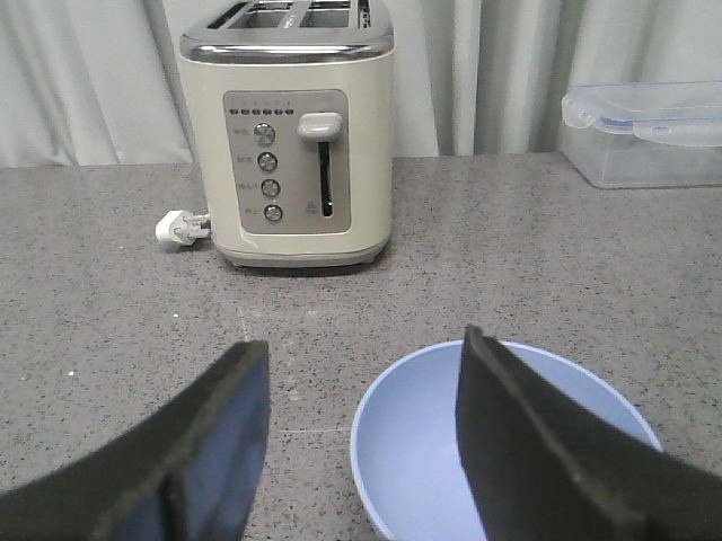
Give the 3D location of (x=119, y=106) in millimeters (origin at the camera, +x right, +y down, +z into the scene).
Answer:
(-274, -157, 629)

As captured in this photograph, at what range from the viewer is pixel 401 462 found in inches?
10.93

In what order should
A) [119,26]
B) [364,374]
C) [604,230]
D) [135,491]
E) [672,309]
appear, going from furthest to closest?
[119,26], [604,230], [672,309], [364,374], [135,491]

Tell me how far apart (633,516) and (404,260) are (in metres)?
0.409

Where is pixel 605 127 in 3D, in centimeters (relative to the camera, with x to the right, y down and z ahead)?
(23.6, -11.4, 54.1)

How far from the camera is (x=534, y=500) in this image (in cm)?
8.1

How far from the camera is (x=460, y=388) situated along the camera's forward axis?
0.379 ft

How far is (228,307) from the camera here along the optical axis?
0.419 meters

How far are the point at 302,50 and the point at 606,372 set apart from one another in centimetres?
28.2

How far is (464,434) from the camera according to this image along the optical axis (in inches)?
4.44

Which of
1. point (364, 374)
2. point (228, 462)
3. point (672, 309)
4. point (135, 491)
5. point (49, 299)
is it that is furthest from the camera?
point (49, 299)

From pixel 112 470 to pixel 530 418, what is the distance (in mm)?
58

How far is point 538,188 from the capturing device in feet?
1.913

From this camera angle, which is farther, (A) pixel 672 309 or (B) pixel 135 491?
(A) pixel 672 309

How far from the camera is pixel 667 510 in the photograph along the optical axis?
0.200ft

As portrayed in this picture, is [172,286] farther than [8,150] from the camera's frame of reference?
No

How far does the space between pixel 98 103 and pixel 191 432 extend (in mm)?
643

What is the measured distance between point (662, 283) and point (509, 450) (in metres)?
0.404

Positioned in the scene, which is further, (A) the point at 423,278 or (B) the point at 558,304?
(A) the point at 423,278

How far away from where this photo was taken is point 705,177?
564 millimetres

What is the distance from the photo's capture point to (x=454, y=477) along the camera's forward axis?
284 millimetres

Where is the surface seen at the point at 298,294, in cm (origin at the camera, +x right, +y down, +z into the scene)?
(-5.0, 3.9, 43.1)

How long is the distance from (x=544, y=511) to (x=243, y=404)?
0.164 ft
